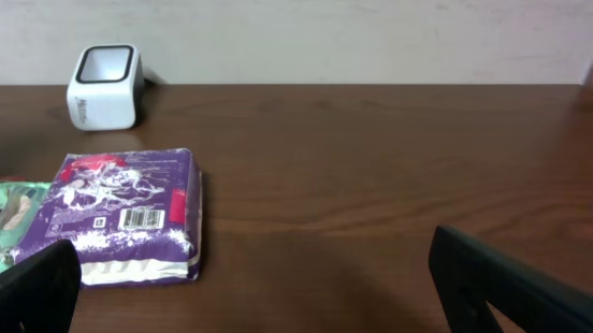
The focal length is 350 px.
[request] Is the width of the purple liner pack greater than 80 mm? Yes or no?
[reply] yes
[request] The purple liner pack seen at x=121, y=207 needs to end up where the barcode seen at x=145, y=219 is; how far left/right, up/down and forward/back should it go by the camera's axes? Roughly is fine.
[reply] 20 mm right; 7 mm down; 8 mm back
